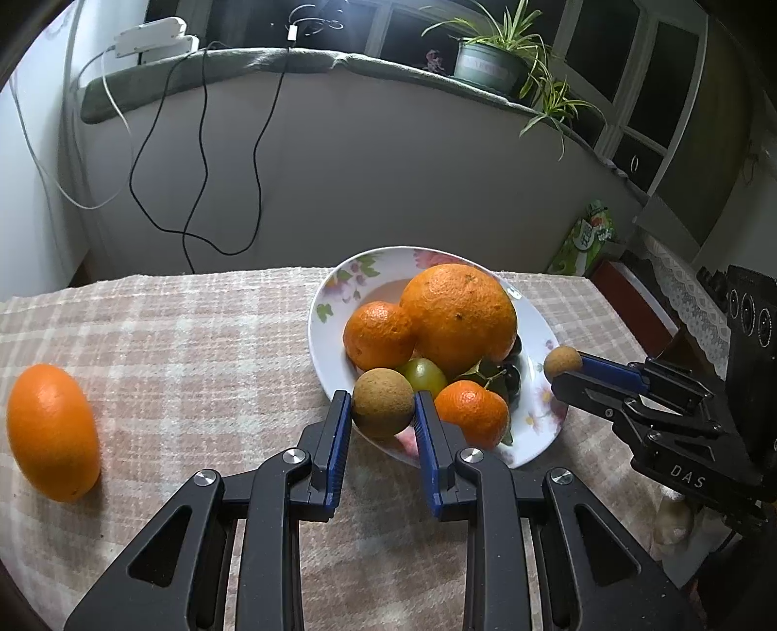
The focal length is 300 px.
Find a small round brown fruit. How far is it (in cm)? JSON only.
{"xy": [382, 401], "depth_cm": 11.0}
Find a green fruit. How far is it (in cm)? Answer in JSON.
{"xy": [426, 373], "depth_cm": 15.1}
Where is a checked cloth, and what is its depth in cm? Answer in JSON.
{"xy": [194, 349], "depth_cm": 16.6}
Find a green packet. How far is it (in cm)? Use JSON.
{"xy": [586, 239], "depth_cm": 67.7}
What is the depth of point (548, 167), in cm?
54.4
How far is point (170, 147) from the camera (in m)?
0.30
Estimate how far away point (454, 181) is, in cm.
52.7
